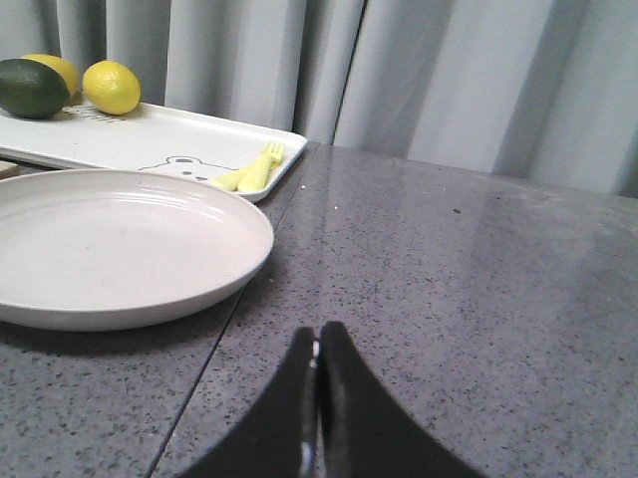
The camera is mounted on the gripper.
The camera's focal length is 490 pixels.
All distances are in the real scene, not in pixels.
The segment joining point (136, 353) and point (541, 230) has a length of 16 inches.
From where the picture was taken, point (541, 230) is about 19 inches away.
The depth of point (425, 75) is 26 inches.
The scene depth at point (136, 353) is 9 inches.
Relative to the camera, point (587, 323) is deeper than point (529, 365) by 2 inches.
